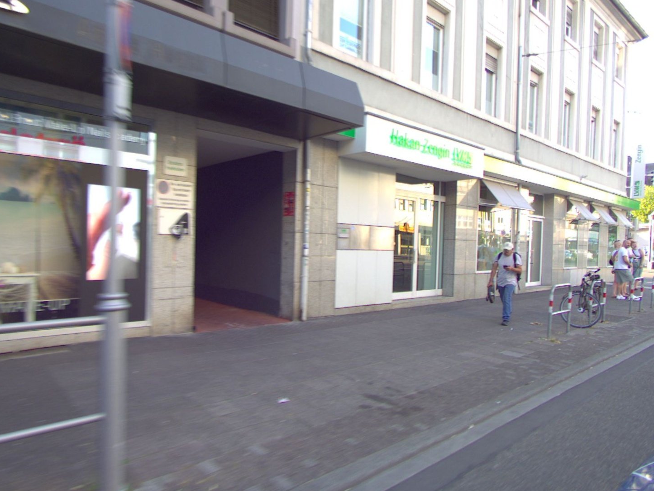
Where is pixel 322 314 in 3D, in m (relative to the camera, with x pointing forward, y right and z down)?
(8.54, -0.09, 1.26)

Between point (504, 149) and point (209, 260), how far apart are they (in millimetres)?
9023

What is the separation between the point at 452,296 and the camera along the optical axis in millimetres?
11748

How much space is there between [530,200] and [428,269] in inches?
151

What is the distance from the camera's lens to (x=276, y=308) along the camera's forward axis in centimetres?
837

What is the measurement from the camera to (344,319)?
27.4ft

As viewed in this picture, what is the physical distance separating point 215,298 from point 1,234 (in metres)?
5.03

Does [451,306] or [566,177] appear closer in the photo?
[451,306]

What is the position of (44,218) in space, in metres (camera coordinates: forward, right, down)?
(5.62, -3.73, -0.35)

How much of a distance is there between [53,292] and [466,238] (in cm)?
975

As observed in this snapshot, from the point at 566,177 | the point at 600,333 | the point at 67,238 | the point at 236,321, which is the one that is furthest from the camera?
the point at 566,177

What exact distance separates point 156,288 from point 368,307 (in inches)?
185

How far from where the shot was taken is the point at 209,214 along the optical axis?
10.1 metres

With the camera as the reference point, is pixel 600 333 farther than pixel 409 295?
No

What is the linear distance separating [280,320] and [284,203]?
80.7 inches

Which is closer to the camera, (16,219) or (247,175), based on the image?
(16,219)

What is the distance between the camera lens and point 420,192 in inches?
442

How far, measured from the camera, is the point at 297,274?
26.4 ft

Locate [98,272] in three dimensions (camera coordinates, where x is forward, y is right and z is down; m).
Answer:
(5.66, -3.00, 0.35)

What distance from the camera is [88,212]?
5485mm

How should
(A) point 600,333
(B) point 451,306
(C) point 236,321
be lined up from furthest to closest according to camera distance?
(B) point 451,306, (A) point 600,333, (C) point 236,321

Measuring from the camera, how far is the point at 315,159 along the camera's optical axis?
27.3 ft

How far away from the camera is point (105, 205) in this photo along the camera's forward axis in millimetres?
5721
